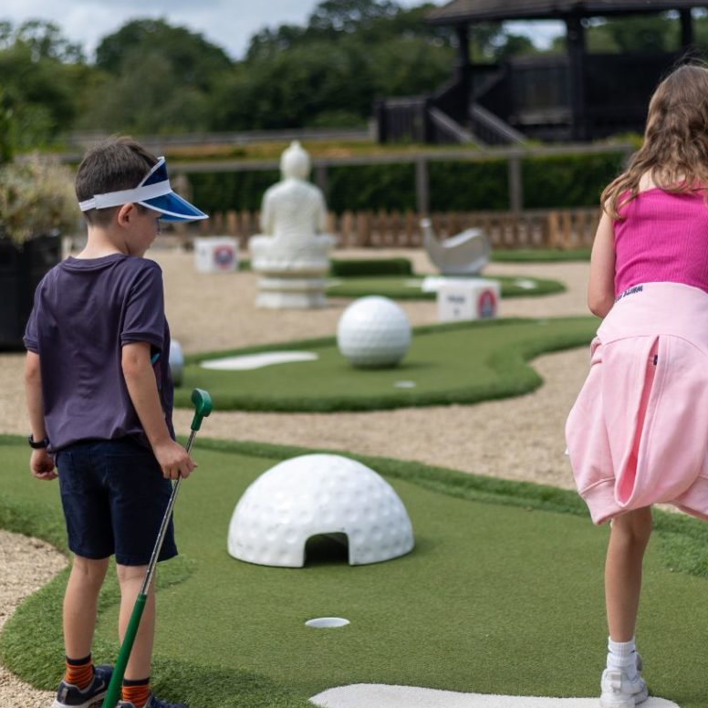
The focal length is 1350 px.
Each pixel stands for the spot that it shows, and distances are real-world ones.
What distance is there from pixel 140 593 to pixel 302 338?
9.11 metres

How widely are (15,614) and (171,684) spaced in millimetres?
954

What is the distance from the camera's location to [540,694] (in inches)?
136

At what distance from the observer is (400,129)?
30671 millimetres

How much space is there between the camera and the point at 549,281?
16824 millimetres

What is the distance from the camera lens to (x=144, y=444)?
129 inches

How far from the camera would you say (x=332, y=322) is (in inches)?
543

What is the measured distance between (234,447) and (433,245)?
32.6 feet

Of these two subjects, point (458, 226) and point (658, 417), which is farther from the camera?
point (458, 226)

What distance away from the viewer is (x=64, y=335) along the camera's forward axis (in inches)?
131

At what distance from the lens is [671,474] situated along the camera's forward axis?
3089mm

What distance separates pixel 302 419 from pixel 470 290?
200 inches

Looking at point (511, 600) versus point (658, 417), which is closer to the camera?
point (658, 417)

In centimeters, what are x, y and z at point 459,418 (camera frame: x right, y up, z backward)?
(63, -39, -808)

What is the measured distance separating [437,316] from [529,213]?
12.0 meters

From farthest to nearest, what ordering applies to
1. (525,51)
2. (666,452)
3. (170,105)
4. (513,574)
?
(525,51) → (170,105) → (513,574) → (666,452)

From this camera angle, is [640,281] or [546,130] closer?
[640,281]

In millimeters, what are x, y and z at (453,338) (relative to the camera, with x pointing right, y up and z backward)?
(865, 130, -11661)

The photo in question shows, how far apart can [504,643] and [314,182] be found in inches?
931

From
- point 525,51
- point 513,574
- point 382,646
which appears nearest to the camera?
point 382,646

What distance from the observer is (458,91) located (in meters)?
29.4

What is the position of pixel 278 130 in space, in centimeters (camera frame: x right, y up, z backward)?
(-288, 859, -5170)

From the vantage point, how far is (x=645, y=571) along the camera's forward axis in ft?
15.3
